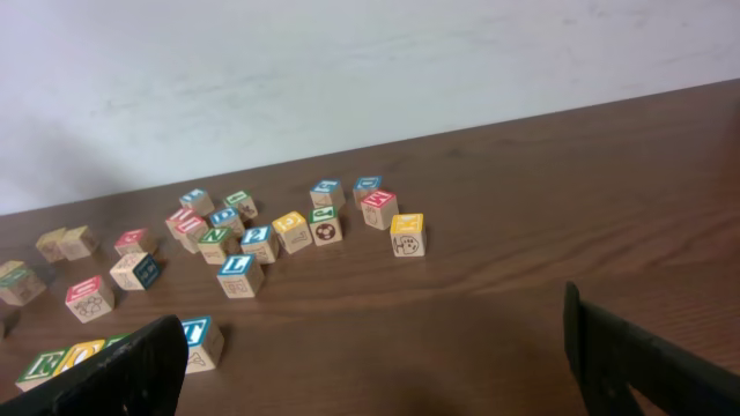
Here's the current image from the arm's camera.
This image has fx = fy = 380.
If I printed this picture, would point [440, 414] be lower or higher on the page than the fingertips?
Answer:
In the picture, point [440, 414] appears lower than the fingertips.
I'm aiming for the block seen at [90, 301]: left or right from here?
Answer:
To grasp the block seen at [90, 301], the jaws have to slide left.
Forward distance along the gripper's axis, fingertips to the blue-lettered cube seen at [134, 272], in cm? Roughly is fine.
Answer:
Moving straight along its axis, the tool tip reaches the level of the blue-lettered cube seen at [134, 272] after 26cm.
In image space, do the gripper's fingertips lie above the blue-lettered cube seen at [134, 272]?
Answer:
No.
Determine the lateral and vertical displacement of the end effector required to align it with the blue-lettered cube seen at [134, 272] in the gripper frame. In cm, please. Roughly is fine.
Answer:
The sideways and vertical offset from the gripper's axis to the blue-lettered cube seen at [134, 272] is 25cm to the left and 16cm down.
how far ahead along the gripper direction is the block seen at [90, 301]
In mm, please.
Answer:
Along the gripper's pointing direction, the block seen at [90, 301] lies ahead of the fingertips by 226mm.
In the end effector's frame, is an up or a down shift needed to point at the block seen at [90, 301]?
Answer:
For pointing at the block seen at [90, 301], the required vertical shift in the gripper's frame is down.
